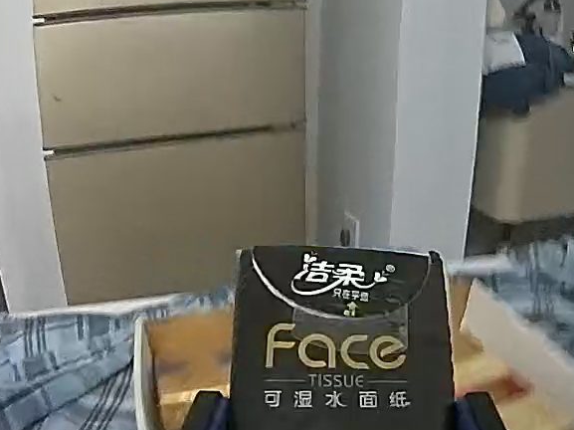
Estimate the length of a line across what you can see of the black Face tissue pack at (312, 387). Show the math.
True size ≈ 4.6 cm
Endpoints: (230, 386), (452, 389)
Apparent size = √((452 − 230)² + (389 − 386)²) = 222 px
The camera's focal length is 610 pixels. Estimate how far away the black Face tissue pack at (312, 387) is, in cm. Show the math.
Distance from the camera = focal length × true size / apparent size = 610 × 4.6 / 222 = 12.6 cm
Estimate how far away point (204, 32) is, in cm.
106.1
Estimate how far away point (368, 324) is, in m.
0.127
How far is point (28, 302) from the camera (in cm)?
157.5
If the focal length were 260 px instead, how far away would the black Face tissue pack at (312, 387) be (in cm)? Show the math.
Distance from the camera = focal length × true size / apparent size = 260 × 4.6 / 222 = 5.4 cm
